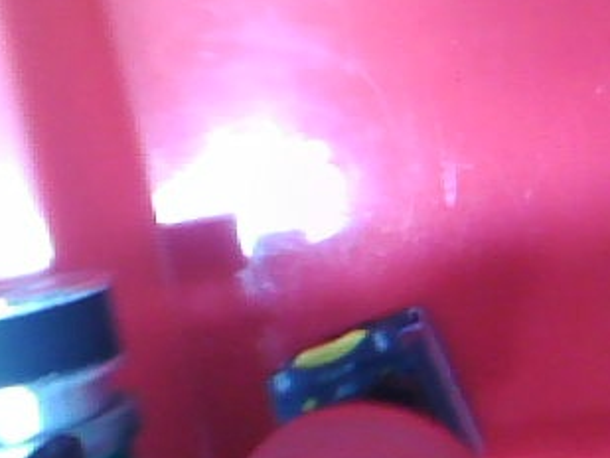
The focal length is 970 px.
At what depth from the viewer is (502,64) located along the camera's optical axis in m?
0.19

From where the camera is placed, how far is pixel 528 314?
0.20m

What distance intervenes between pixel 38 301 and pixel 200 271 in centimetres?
6.5

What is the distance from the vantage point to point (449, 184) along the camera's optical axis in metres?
0.20

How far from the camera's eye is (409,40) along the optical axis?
19.4 centimetres

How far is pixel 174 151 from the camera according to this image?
201mm

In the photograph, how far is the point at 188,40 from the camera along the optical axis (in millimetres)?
198

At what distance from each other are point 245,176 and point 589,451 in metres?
0.09

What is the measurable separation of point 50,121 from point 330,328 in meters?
0.07

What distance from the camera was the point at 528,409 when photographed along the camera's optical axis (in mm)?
200

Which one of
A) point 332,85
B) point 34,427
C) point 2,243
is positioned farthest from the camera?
point 332,85

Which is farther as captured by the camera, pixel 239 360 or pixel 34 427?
pixel 239 360

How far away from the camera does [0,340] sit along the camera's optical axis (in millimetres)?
137

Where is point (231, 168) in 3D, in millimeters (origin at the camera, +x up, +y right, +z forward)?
(12, -15, 200)

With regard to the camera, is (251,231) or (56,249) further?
(251,231)

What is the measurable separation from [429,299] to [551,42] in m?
0.06

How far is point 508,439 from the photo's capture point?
20.1 cm

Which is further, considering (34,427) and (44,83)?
(44,83)

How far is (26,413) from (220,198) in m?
0.07

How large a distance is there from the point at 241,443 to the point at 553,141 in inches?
3.56

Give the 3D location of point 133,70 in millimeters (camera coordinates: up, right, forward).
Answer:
(32, -34, 199)

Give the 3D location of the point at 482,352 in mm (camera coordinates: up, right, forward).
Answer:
(-26, 37, 200)

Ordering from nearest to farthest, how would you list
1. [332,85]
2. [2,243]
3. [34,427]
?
[34,427], [2,243], [332,85]
